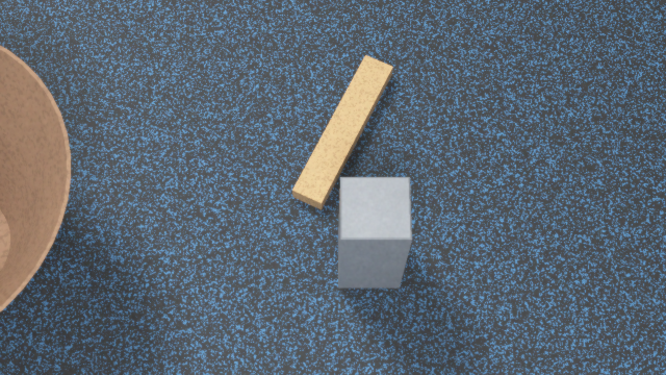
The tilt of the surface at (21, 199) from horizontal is 59°.
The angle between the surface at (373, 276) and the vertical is 0°.
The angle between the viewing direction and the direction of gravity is 22°.
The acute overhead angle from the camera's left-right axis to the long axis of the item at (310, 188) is 64°.
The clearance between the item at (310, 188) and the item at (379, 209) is 0.017 m.
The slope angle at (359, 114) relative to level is 1°.
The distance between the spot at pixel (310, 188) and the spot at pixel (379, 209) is 0.091 m.
